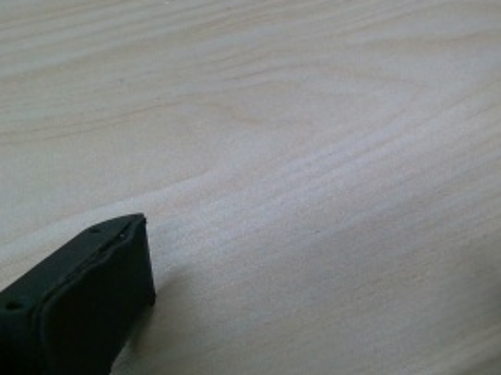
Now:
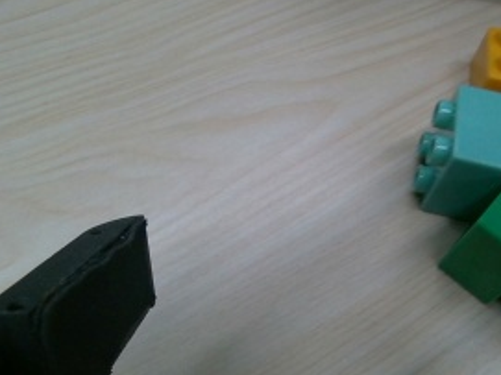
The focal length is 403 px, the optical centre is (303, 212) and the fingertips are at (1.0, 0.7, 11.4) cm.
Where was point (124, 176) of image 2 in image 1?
[321, 90]
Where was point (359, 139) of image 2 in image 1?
out of view
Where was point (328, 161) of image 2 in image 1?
out of view
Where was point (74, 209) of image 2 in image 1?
[270, 120]
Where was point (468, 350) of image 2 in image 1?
out of view
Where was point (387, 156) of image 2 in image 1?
out of view
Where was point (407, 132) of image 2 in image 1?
out of view
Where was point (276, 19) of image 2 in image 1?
out of view
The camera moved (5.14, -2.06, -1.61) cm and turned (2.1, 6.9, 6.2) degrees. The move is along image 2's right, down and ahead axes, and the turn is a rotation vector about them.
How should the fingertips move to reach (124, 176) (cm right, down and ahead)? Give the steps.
Match in image 1: (321, 90)
Lens distortion: small
With the camera's turn undone = (321, 90) rotated by (-2.1, -6.9, -6.2) degrees = (260, 107)
Parallax in x = 260 - 124 = 136 px
Pixels from centre = 260 - 303 = -43 px
Depth = (focal length * move right - pixels from centre * move ahead) / parallax = (403 * 5.14 - (-43) * (-1.61)) / 136 = (2071.42 - 69.23) / 136 = 2002.19 / 136 = 14.7 cm
Right of the camera = (x - centre x) * depth / focal length = (124 - 303) * 14.7 / 403 = -6.5 cm
Down from the camera = (y - centre y) * depth / focal length = (176 - 212) * 14.7 / 403 = -1.3 cm
Offset = (right, down, depth) - fingertips = (-6.5, -1.3, 14.7) - (1.0, 0.7, 11.4) = (-7.5, -2.0, 3.3) cm
Between the fingers? no
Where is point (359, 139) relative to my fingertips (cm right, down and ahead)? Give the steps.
Match in image 1: out of view, so can't triangulate
Depth by eye ≈ 15.9 cm
Right of the camera = (x - centre x) * depth / focal length = (359 - 303) * 15.9 / 403 = 2.2 cm
Down from the camera = (y - centre y) * depth / focal length = (139 - 212) * 15.9 / 403 = -2.9 cm
Offset = (right, down, depth) - fingertips = (2.2, -2.9, 15.9) - (1.0, 0.7, 11.4) = (1.2, -3.6, 4.5) cm
Between the fingers? no
